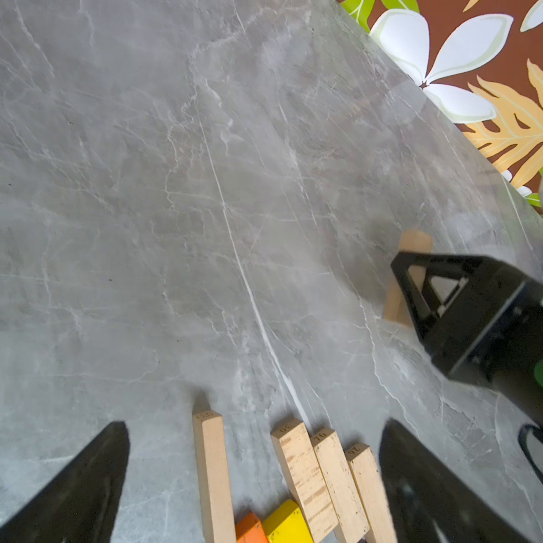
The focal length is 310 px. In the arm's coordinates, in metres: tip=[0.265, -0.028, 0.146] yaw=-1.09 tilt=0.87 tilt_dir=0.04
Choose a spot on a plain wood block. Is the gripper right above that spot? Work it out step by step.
Plain wood block: pixel (213, 473)
Going straight down, the gripper lands at: (164, 399)
Offset right in the picture ≈ 0.029 m
Offset up in the picture ≈ -0.041 m
Picture right, in the arm's axes = (cos(yaw), sin(yaw)) = (cos(-1.09), sin(-1.09)) = (0.462, -0.887)
Picture up, in the arm's axes = (-sin(yaw), cos(yaw)) = (0.887, 0.462)
Move = offset right × picture right + offset up × picture up = 0.029 × (0.462, -0.887) + (-0.041) × (0.887, 0.462) = (-0.023, -0.045) m
Target = tip + move = (0.265, -0.028) + (-0.023, -0.045) = (0.242, -0.073) m
Distance to move = √((-0.023)² + (-0.045)²) = 0.051 m
Lined up (within 0.02 m)? 0.051 ≥ 0.02, so no
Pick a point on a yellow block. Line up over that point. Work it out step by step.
Yellow block: pixel (292, 525)
Going straight down, the gripper lands at: (164, 399)
Offset right in the picture ≈ 0.093 m
Offset up in the picture ≈ -0.081 m
Picture right, in the arm's axes = (cos(yaw), sin(yaw)) = (cos(-1.09), sin(-1.09)) = (0.462, -0.887)
Picture up, in the arm's axes = (-sin(yaw), cos(yaw)) = (0.887, 0.462)
Move = offset right × picture right + offset up × picture up = 0.093 × (0.462, -0.887) + (-0.081) × (0.887, 0.462) = (-0.029, -0.120) m
Target = tip + move = (0.265, -0.028) + (-0.029, -0.120) = (0.236, -0.148) m
Distance to move = √((-0.029)² + (-0.120)²) = 0.123 m
Lined up before the move (within 0.02 m)? 0.123 ≥ 0.02, so no
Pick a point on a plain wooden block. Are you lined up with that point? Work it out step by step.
Plain wooden block: pixel (292, 444)
Going straight down, the gripper lands at: (164, 399)
Offset right in the picture ≈ 0.094 m
Offset up in the picture ≈ -0.032 m
Picture right, in the arm's axes = (cos(yaw), sin(yaw)) = (cos(-1.09), sin(-1.09)) = (0.462, -0.887)
Picture up, in the arm's axes = (-sin(yaw), cos(yaw)) = (0.887, 0.462)
Move = offset right × picture right + offset up × picture up = 0.094 × (0.462, -0.887) + (-0.032) × (0.887, 0.462) = (0.015, -0.098) m
Target = tip + move = (0.265, -0.028) + (0.015, -0.098) = (0.280, -0.126) m
Distance to move = √(0.015² + (-0.098)²) = 0.099 m
Lined up (within 0.02 m)? 0.099 ≥ 0.02, so no
